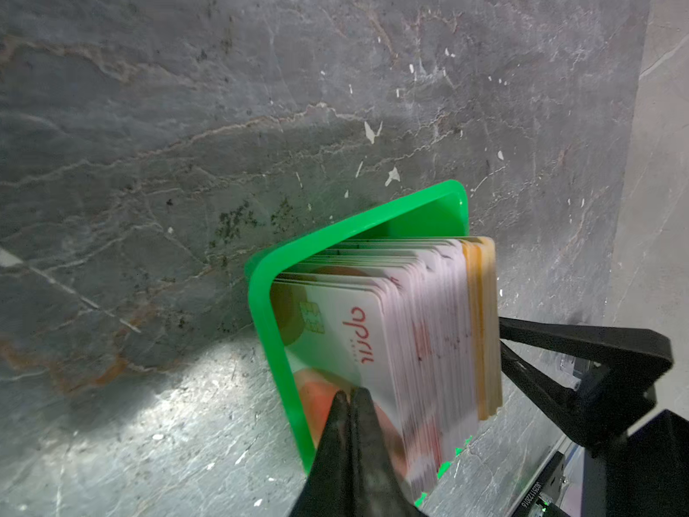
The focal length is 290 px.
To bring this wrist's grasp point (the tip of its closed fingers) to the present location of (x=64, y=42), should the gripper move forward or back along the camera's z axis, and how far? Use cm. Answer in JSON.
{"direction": "back", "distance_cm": 2.2}

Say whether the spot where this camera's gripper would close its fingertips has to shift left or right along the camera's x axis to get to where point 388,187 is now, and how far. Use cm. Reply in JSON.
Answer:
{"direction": "right", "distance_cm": 2.1}

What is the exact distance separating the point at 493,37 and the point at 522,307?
214 millimetres

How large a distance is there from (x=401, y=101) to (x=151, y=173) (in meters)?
0.115

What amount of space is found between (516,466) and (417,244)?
14.11 inches

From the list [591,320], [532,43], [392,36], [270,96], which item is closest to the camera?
[270,96]

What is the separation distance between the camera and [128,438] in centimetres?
10.0

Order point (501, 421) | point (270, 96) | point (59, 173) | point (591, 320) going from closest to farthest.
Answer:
1. point (59, 173)
2. point (270, 96)
3. point (501, 421)
4. point (591, 320)

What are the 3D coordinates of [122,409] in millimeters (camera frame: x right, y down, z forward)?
(-72, 45, 98)

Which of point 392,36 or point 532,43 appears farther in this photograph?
point 532,43

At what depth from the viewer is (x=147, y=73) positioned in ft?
0.279

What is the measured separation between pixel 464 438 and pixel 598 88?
382 millimetres

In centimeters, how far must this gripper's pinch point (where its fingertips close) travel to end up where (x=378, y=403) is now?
1.0

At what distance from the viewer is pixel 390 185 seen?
0.148 m

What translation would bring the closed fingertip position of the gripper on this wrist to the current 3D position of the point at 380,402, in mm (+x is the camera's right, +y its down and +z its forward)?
(10, -2, 1)

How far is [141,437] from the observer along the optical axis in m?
0.103

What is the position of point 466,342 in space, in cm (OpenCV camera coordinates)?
(4.9, 3.1, 11.6)

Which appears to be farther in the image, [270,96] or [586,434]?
[586,434]

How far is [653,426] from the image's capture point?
5.00 inches

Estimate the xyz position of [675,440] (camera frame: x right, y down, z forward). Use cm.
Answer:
(13.5, 6.9, 11.7)

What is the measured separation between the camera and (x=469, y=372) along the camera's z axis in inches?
4.74

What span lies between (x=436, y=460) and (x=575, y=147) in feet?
1.066

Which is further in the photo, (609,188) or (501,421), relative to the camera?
(609,188)

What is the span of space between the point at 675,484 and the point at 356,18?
0.706 feet

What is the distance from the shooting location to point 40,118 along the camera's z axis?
0.075 meters

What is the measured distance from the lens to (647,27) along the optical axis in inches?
15.89

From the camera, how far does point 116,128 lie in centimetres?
8.4
